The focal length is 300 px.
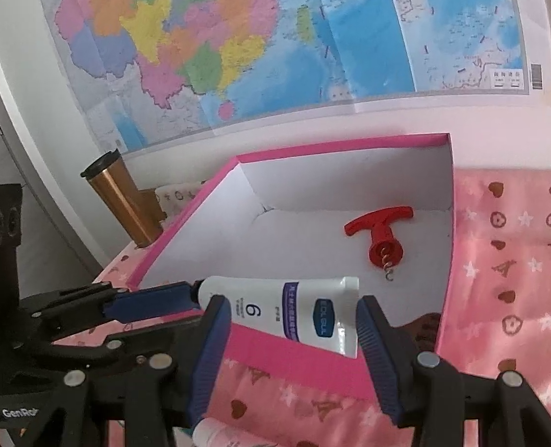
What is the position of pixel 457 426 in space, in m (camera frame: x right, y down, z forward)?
(0.039, 0.045, 0.046)

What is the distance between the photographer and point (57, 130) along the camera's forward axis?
0.820 m

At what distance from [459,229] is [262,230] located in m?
0.264

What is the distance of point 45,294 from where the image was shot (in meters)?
0.163

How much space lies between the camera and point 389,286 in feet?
0.916

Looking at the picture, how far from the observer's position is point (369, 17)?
9.78 inches

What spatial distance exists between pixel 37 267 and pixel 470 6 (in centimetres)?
167.0

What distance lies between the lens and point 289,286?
130mm

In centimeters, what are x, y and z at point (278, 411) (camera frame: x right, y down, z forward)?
(0.1, 16.4, 22.6)

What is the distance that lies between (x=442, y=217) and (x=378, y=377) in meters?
0.288

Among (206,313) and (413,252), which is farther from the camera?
(413,252)

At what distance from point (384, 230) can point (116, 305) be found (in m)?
0.264

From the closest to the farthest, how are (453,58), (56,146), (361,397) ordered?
(361,397), (453,58), (56,146)

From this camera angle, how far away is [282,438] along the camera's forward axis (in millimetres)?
203

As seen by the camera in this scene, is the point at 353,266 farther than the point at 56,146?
No

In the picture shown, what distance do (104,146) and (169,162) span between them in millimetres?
277

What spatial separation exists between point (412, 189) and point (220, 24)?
324 mm

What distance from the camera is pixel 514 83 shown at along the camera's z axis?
0.210m

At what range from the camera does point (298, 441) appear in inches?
7.75

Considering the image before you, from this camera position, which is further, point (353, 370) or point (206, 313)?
point (353, 370)

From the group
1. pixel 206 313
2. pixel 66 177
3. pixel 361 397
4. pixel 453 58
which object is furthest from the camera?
pixel 66 177

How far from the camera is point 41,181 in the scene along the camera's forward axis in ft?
3.637

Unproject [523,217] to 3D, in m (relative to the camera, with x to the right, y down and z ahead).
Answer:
(0.280, -0.008, 0.257)
